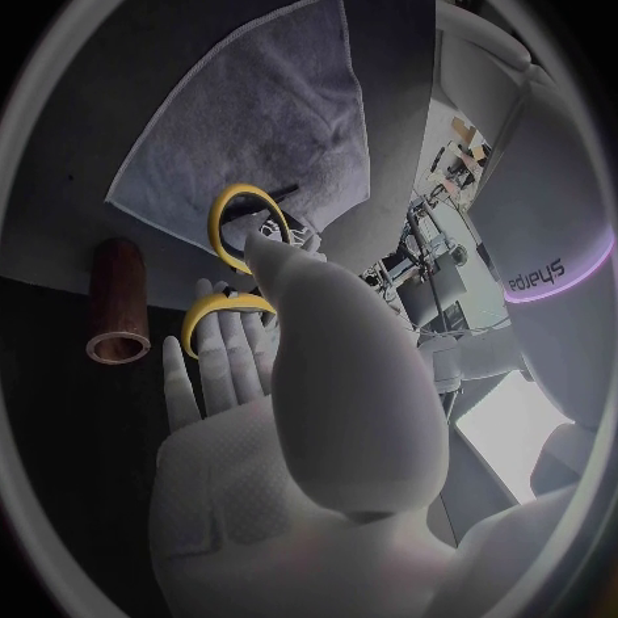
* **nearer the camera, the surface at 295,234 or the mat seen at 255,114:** mat seen at 255,114
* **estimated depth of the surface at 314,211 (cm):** 32
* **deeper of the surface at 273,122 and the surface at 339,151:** surface at 339,151
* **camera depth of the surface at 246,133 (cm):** 15
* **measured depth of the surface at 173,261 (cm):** 23
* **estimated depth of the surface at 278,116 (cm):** 15
